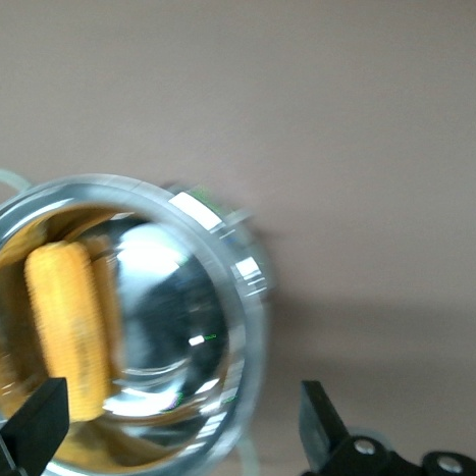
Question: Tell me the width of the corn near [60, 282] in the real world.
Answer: 5.0 centimetres

